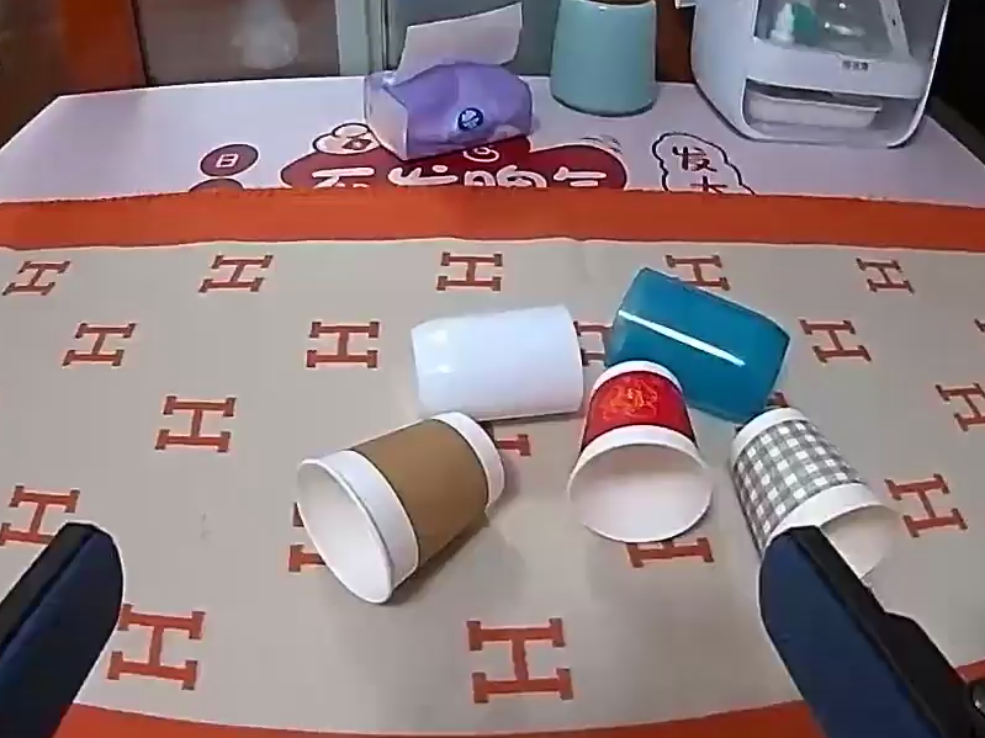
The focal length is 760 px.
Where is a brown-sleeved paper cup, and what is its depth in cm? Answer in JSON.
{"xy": [400, 498], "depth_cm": 32.7}
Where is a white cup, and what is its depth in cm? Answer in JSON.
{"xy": [497, 362], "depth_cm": 41.1}
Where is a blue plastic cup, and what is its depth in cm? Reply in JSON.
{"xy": [702, 357], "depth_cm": 41.7}
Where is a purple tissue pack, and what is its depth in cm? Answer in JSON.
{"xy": [446, 106], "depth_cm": 67.0}
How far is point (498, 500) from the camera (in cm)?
39.8
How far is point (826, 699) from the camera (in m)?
0.083
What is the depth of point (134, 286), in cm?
54.3
